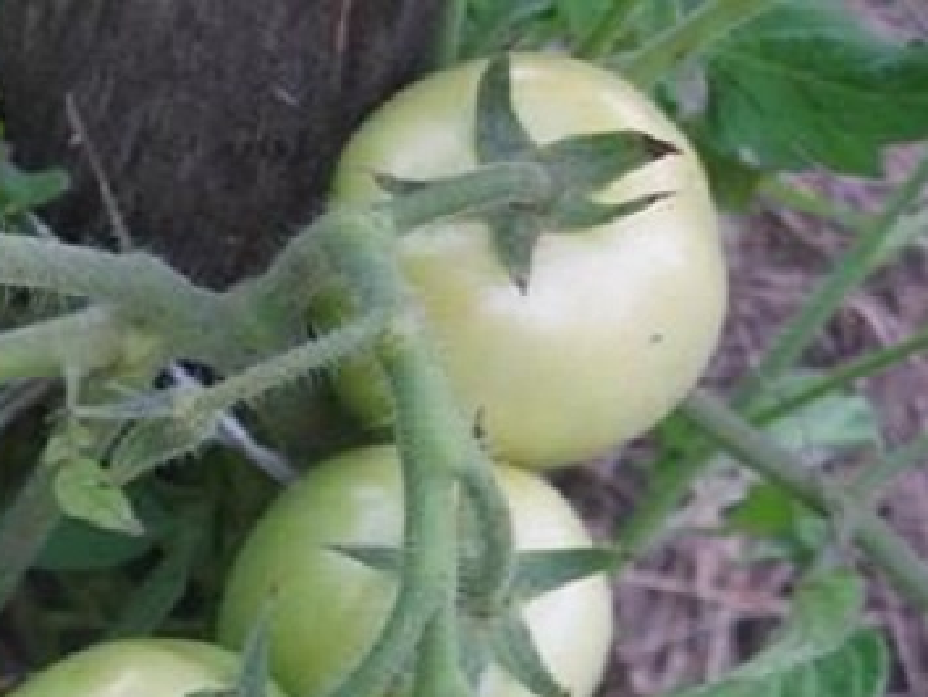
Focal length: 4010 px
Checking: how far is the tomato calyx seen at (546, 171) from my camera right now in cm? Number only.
60.8
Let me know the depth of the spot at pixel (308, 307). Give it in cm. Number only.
63.7
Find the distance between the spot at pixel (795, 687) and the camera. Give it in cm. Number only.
65.8
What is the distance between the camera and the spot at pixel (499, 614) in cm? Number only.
59.0
